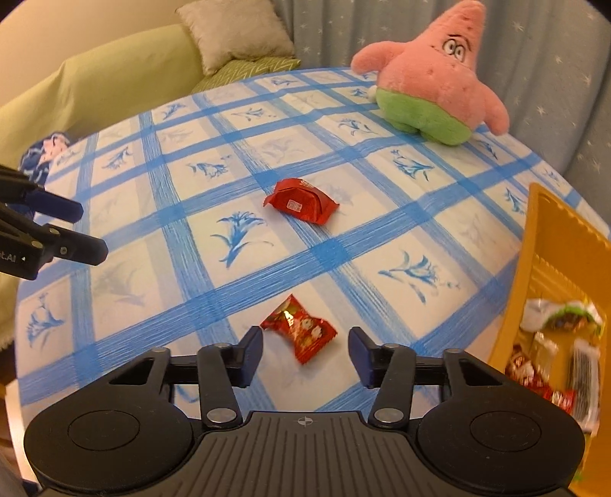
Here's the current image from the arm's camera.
Could you estimate how far pixel [430, 52] is from the camera in cm? A rough figure will do. Write numbers in words. twenty-eight centimetres
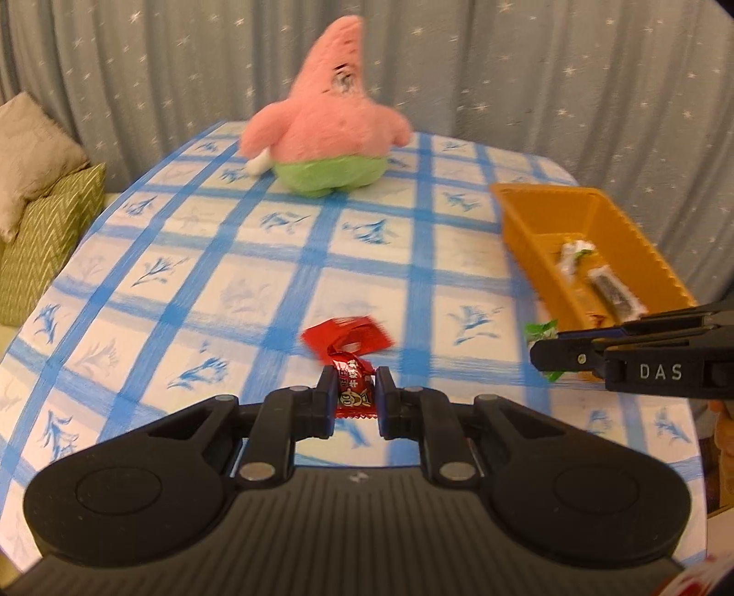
Could you estimate how far pixel [144, 421] is from the camera in cm? A rough figure will do. Write numbers in words. twenty-three centimetres
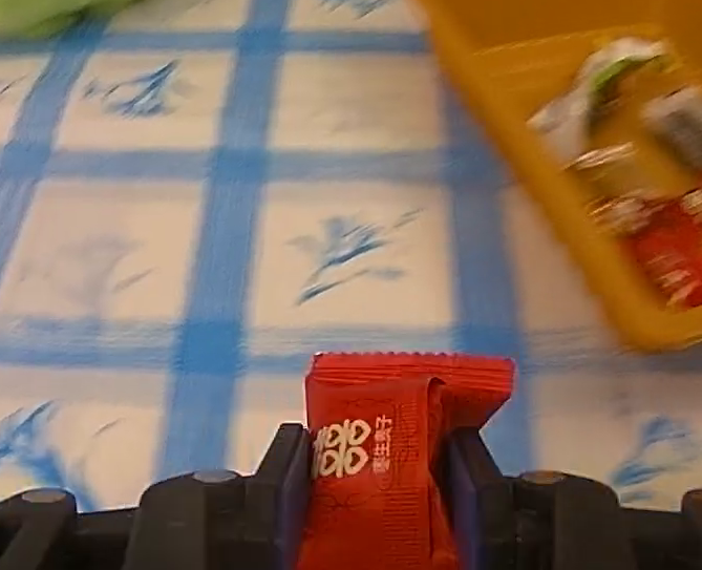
Could you estimate how far pixel [19, 259] is from the camera in cm? A rough figure will do. Write numbers in words. thirty-five centimetres
